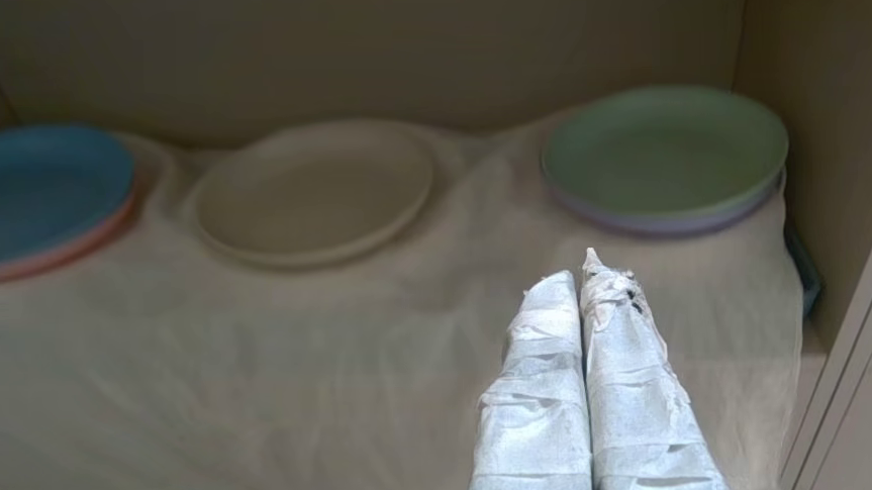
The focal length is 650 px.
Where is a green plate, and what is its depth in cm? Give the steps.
Position in the image: (664, 160)
Endpoints: (542, 159), (784, 159)
Apparent size = 784 - 542 = 242 px
Actual size ~ 19.1 cm
Distance from the camera = focal length * actual size / apparent size = 650 * 19.1 / 242 = 51.3 cm
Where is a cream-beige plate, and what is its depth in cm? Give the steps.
Position in the image: (308, 197)
Endpoints: (194, 215), (433, 175)
Apparent size = sqrt((433 - 194)**2 + (215 - 175)**2) = 242 px
Actual size ~ 20.0 cm
Distance from the camera = focal length * actual size / apparent size = 650 * 20.0 / 242 = 53.7 cm
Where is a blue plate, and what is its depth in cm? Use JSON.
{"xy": [12, 192], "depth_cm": 56.2}
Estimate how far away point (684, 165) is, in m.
0.54
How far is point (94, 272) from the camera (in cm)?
49.5
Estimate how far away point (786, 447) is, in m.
0.56
